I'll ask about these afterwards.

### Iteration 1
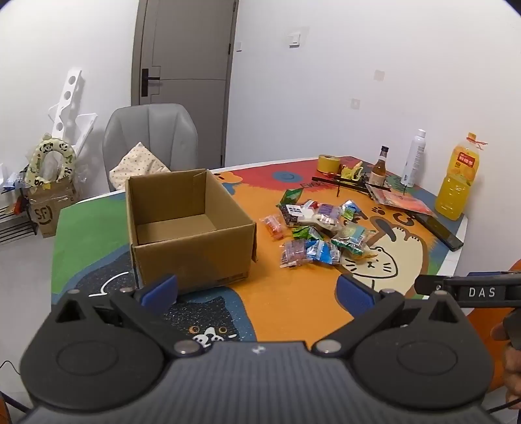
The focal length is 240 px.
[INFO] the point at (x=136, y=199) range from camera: 40 cm
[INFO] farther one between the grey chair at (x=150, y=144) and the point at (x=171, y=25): the point at (x=171, y=25)

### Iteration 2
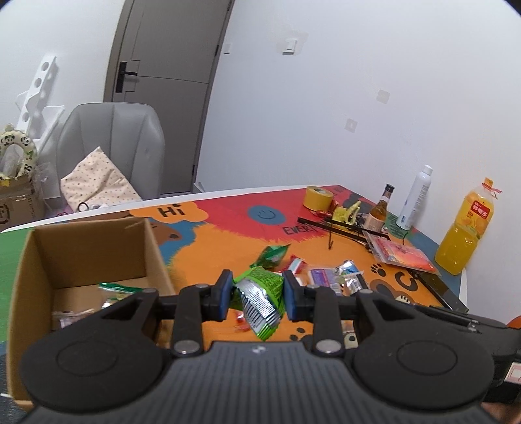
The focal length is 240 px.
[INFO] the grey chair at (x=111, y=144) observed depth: 85 cm
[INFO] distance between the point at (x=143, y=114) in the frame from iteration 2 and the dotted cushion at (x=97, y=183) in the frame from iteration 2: 34 cm

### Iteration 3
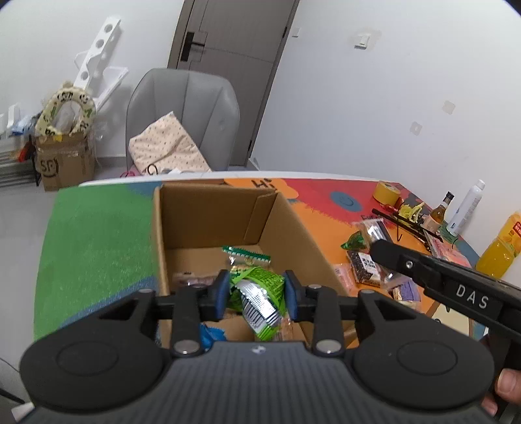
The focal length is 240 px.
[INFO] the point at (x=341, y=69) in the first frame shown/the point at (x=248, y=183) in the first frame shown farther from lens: the point at (x=341, y=69) in the first frame shown
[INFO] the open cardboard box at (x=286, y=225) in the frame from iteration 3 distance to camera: 30 cm

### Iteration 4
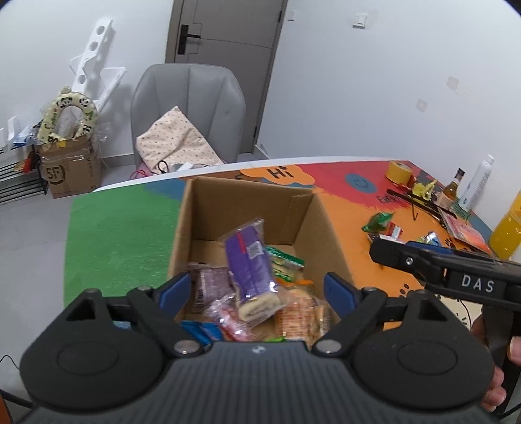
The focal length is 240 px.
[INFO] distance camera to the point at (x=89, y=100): 103 cm
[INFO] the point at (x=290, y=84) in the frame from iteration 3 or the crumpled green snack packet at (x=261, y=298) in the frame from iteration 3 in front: the crumpled green snack packet at (x=261, y=298) in the frame from iteration 3
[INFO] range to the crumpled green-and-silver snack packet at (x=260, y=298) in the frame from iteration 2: 13 cm

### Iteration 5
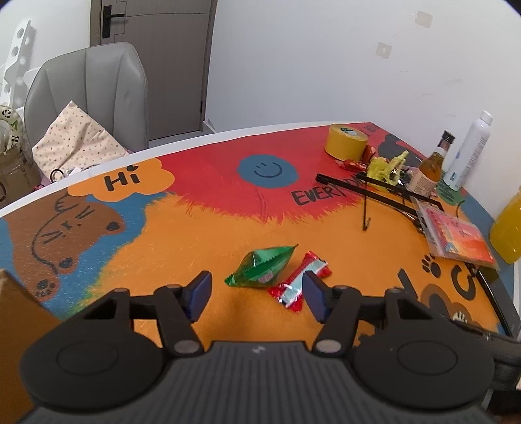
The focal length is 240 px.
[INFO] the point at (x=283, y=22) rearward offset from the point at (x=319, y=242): 59 cm

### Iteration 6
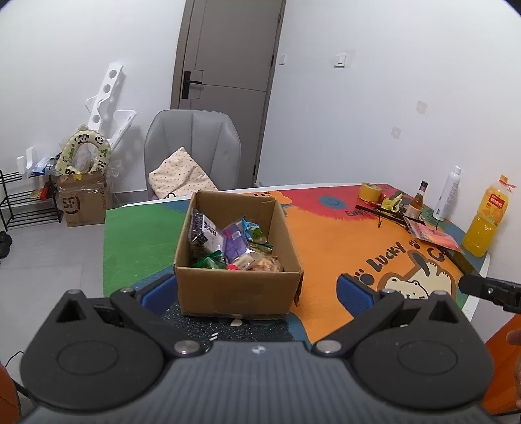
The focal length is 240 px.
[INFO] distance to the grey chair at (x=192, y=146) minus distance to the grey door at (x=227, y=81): -67 cm
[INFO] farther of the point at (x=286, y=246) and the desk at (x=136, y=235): the desk at (x=136, y=235)
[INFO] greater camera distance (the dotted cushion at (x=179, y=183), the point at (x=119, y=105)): the point at (x=119, y=105)
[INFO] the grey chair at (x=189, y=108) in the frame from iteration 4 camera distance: 92 cm
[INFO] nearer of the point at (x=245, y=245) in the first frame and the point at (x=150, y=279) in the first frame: the point at (x=150, y=279) in the first frame
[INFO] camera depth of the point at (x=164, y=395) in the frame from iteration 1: 4 cm
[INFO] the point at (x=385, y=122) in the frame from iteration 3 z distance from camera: 101 cm
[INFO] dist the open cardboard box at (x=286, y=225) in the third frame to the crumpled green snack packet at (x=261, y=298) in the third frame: 17 cm
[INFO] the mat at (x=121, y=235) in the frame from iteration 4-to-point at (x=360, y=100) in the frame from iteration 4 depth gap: 81 cm
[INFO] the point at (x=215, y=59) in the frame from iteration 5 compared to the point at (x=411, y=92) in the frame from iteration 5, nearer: the point at (x=411, y=92) in the frame from iteration 5
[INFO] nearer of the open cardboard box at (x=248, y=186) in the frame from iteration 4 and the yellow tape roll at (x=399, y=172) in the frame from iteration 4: the open cardboard box
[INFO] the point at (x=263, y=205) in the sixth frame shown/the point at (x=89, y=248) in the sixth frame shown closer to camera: the point at (x=263, y=205) in the sixth frame shown
